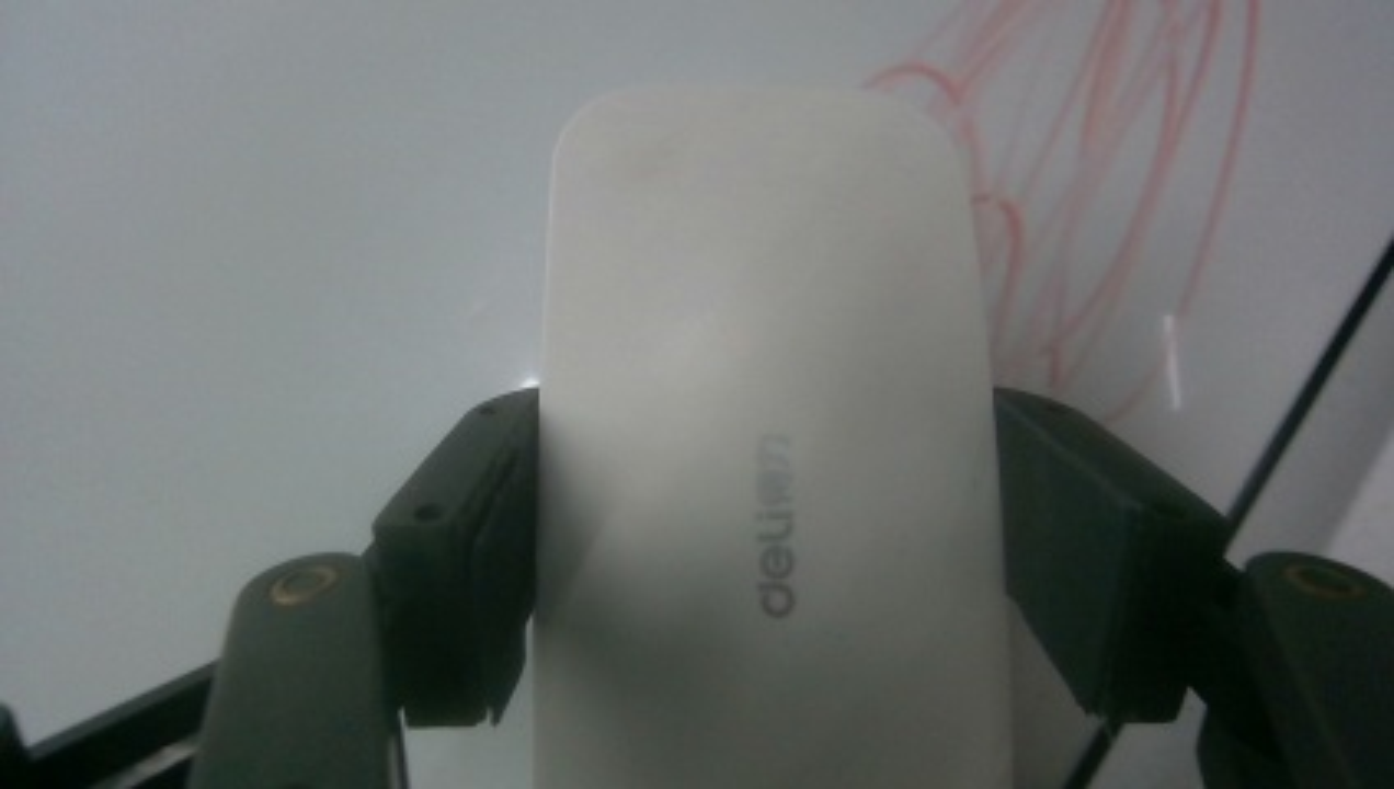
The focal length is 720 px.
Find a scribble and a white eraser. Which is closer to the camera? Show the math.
Scribble: pixel (1086, 90), depth: about 13.6 cm
White eraser: pixel (770, 599), depth: about 8.8 cm
Compare the depths: 8.8 < 13.6
Closer to the camera: white eraser
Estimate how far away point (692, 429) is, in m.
0.09
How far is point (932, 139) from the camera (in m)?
0.10
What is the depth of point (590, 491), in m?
0.09
